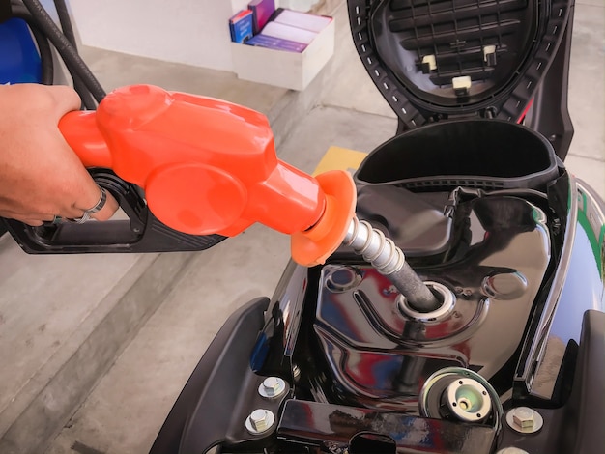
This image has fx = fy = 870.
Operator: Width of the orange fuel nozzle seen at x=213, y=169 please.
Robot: Approx. 9.8 cm.
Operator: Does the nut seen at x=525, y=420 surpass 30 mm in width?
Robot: Nope.
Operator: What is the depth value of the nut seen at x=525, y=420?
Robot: Approx. 64.0 cm.
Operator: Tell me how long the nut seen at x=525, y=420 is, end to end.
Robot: Approx. 2.8 cm.
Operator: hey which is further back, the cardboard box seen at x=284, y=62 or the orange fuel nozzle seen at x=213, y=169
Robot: The cardboard box.
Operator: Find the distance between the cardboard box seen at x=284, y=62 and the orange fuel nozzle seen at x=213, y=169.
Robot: Approx. 90.4 cm.
